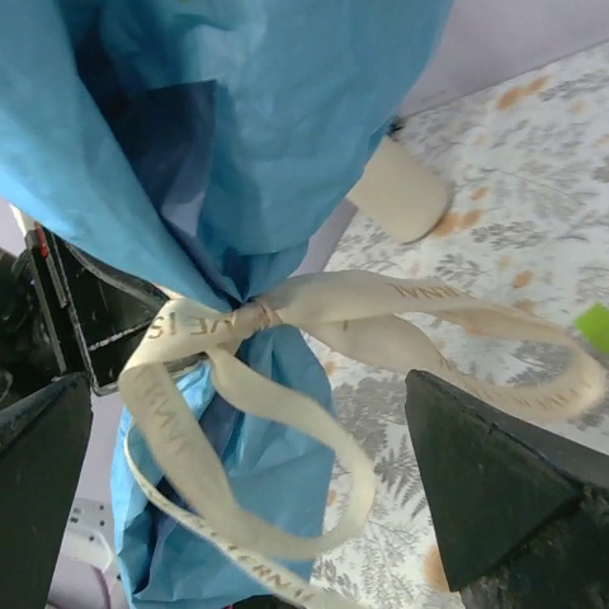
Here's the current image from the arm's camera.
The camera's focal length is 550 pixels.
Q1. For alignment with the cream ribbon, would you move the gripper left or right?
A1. right

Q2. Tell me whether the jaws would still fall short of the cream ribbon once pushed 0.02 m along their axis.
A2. yep

